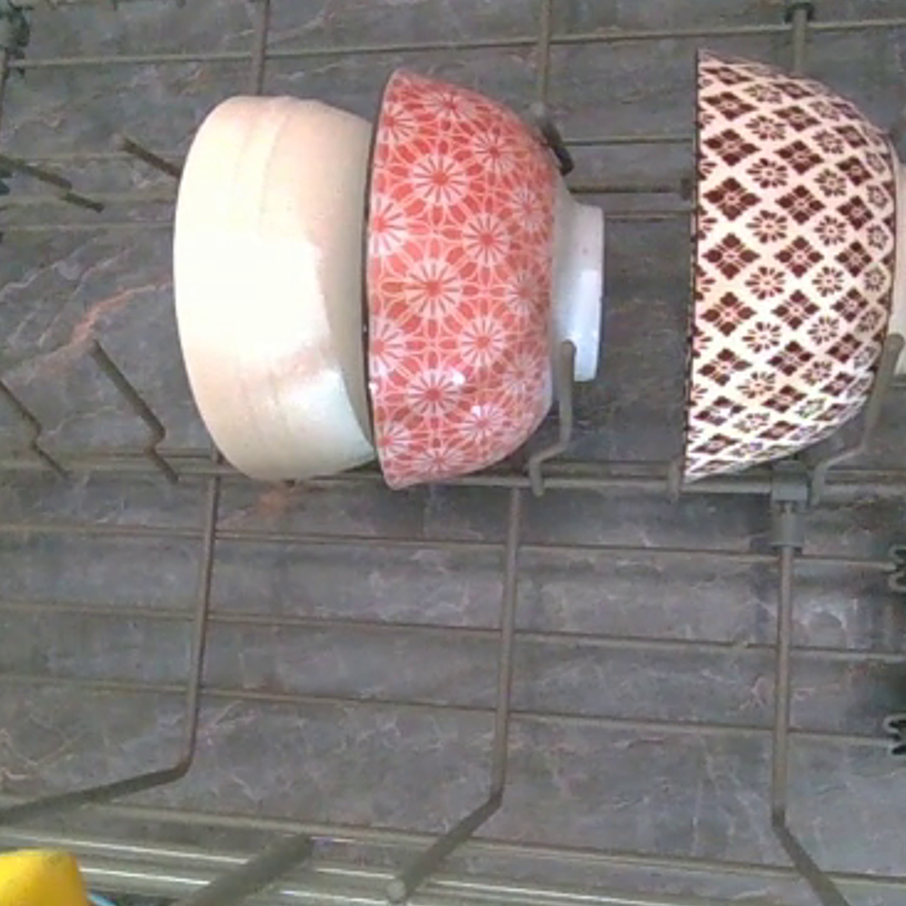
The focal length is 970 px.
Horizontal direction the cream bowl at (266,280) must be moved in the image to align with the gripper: right.
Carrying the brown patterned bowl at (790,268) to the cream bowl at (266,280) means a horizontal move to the left in the frame.
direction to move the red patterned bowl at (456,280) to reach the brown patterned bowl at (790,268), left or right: right
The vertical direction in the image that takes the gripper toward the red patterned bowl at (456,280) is up.
